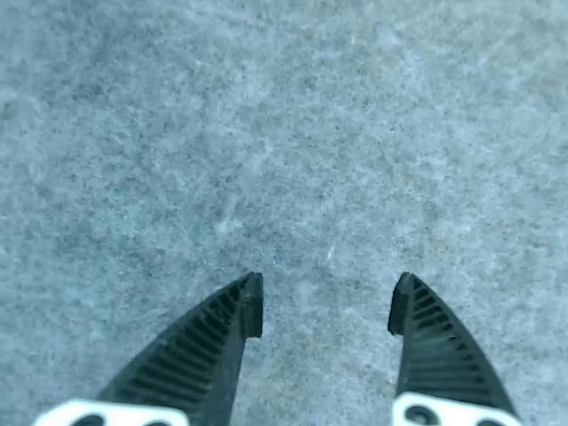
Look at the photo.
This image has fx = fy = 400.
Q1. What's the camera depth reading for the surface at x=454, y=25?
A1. 0.142 m

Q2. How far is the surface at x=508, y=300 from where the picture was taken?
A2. 0.135 m

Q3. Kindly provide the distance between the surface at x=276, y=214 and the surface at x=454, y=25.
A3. 0.092 m

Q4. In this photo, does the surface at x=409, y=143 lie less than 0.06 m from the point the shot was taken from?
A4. no

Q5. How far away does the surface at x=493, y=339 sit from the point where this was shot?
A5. 0.135 m

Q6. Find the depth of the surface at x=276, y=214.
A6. 0.137 m

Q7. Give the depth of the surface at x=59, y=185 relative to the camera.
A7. 0.139 m

